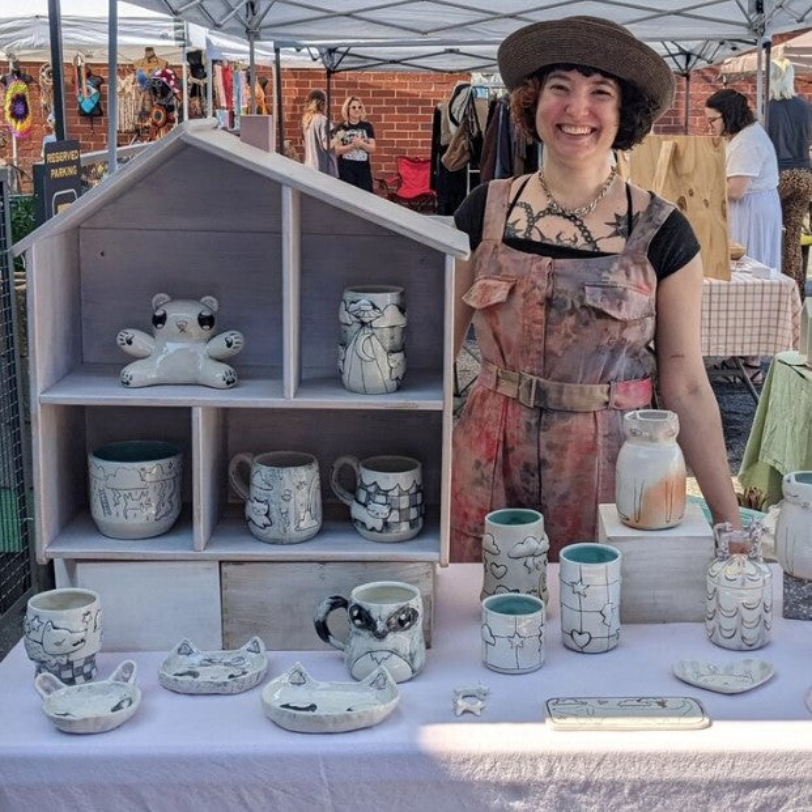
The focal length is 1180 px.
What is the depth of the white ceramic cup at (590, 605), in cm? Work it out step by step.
Edge pixels: (590, 543), (590, 654)
Real span ≈ 13.4 cm
Span in pixels = 654 - 543 = 111 px
Distance = focal length · real span / span in pixels = 1180 · 13.4 / 111 = 142.5 cm
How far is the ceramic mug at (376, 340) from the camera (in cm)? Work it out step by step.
Edge pixels: (373, 285), (372, 395)
Real span ≈ 13.5 cm
Span in pixels = √((373 - 372)² + (395 - 285)²) = 110 px
Distance = focal length · real span / span in pixels = 1180 · 13.5 / 110 = 144.8 cm
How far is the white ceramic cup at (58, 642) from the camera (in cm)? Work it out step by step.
Edge pixels: (68, 587), (68, 685)
Real span ≈ 11.0 cm
Span in pixels = 685 - 587 = 98 px
Distance = focal length · real span / span in pixels = 1180 · 11.0 / 98 = 132.4 cm
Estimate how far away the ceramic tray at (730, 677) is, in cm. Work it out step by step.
Edge pixels: (673, 674), (775, 673)
Real span ≈ 11.9 cm
Span in pixels = √((775 - 673)² + (674 - 673)²) = 102 px
Distance = focal length · real span / span in pixels = 1180 · 11.9 / 102 = 137.7 cm
